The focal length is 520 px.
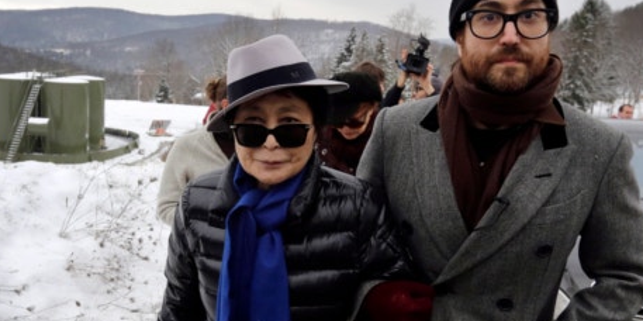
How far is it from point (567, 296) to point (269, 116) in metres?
2.44

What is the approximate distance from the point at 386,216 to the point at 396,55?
69.9 metres

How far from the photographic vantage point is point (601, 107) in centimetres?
7231

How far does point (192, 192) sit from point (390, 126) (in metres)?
0.84

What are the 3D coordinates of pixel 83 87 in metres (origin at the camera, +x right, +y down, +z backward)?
(-12.58, -3.83, -26.39)

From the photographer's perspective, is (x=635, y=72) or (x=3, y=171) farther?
(x=635, y=72)

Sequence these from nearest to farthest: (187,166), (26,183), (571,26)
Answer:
(187,166) < (26,183) < (571,26)

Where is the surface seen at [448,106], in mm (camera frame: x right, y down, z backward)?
(472, -204, -1990)

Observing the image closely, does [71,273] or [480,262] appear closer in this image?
[480,262]

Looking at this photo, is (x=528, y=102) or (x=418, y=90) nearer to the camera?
(x=528, y=102)

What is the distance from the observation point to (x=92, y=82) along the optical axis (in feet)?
91.9

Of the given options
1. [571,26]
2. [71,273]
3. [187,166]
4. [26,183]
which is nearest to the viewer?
[187,166]

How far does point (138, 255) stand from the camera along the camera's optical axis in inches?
256

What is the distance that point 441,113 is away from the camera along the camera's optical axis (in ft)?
6.60

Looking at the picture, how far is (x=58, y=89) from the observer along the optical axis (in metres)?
25.5

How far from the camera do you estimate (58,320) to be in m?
4.64

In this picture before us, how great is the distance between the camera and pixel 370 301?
1807 mm

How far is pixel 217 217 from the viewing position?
1928 millimetres

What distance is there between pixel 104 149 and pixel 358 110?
27855 millimetres

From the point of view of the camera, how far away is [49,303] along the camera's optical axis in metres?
4.80

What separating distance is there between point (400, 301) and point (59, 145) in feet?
91.0

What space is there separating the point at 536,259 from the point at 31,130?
27.3 meters

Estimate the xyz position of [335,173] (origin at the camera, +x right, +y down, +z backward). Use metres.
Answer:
(0.05, 0.05, -2.00)
